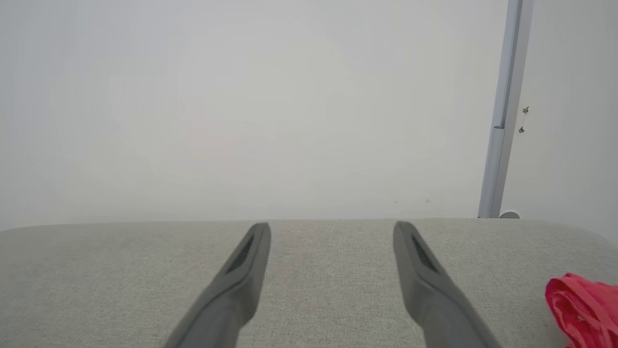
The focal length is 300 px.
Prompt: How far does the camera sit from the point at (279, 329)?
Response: The camera is 10.3 in from the point at (279, 329).

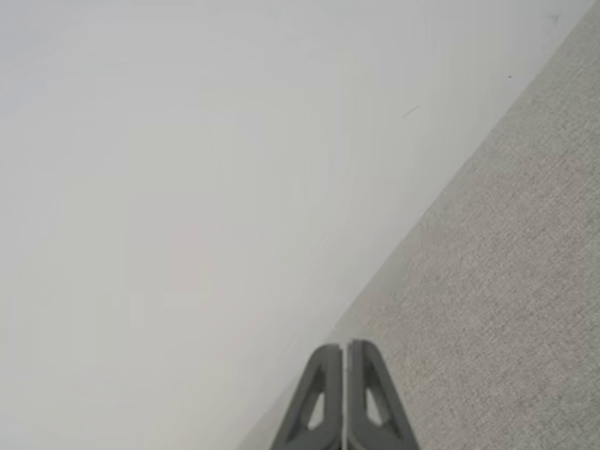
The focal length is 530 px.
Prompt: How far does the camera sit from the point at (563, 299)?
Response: The camera is 8.7 in from the point at (563, 299).

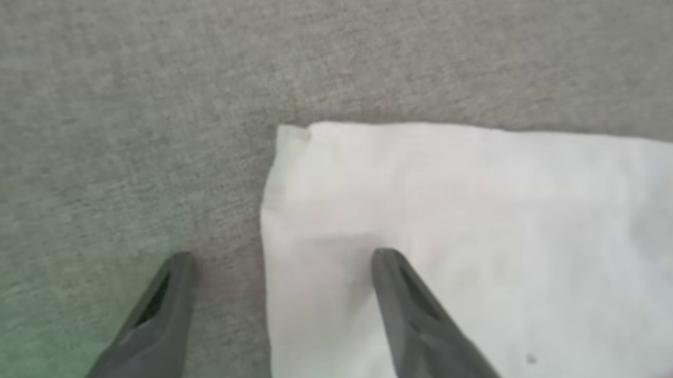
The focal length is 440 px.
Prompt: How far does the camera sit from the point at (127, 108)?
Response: The camera is 3.9 in from the point at (127, 108).

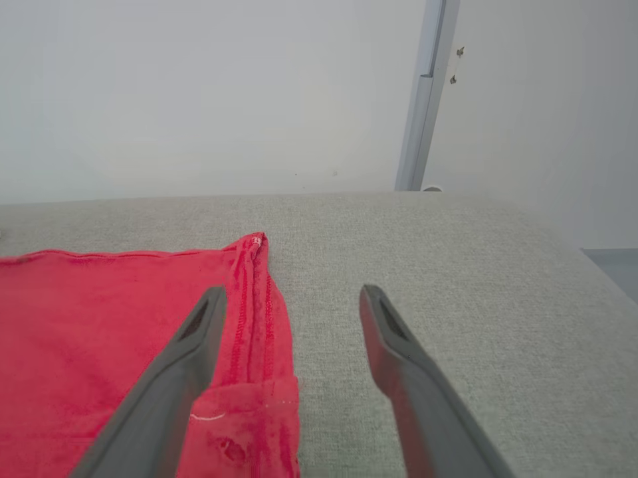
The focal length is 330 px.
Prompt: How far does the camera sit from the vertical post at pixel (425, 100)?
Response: The camera is 21.1 in from the vertical post at pixel (425, 100).

